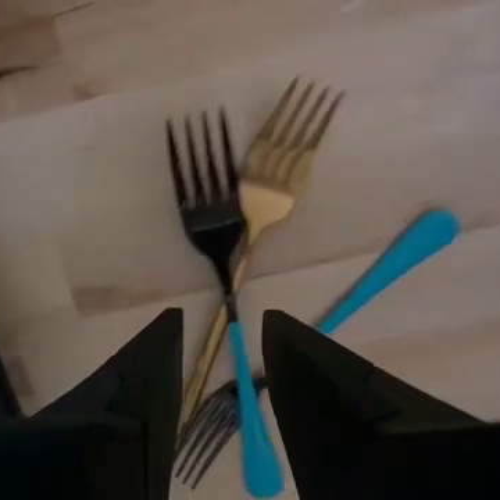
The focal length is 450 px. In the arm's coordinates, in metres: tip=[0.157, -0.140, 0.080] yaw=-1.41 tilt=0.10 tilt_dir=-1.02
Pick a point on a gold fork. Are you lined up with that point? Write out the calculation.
Gold fork: pixel (275, 165)
Spot straight below the gripper: (192, 232)
Offset right in the image ~ 0.037 m
Offset up in the image ~ 0.028 m
Image right, in the arm's axes = (cos(yaw), sin(yaw)) = (cos(-1.41), sin(-1.41)) = (0.160, -0.987)
Image up, in the arm's axes = (-sin(yaw), cos(yaw)) = (0.987, 0.160)
Move = offset right * image right + offset up * image up = 0.037 * (0.160, -0.987) + 0.028 * (0.987, 0.160) = (0.034, -0.032) m
New position = tip + move = (0.157, -0.140) + (0.034, -0.032) = (0.191, -0.172) m
Length of the move = sqrt(0.034**2 + (-0.032)**2) = 0.047 m
Lined up (within 0.02 m)? 0.047 >= 0.02, so no
